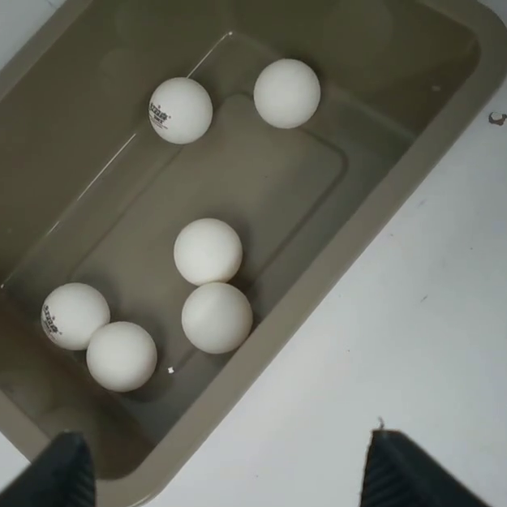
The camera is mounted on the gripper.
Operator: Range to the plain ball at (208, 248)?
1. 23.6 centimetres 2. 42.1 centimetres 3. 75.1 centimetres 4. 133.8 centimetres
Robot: 2. 42.1 centimetres
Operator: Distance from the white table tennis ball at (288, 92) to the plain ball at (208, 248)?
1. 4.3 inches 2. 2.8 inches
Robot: 1. 4.3 inches
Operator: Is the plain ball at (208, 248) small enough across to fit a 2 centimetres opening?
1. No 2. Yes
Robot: 1. No
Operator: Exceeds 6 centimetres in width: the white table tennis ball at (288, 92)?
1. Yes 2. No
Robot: 2. No
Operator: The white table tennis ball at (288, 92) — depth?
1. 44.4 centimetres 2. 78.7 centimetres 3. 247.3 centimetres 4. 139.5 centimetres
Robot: 1. 44.4 centimetres
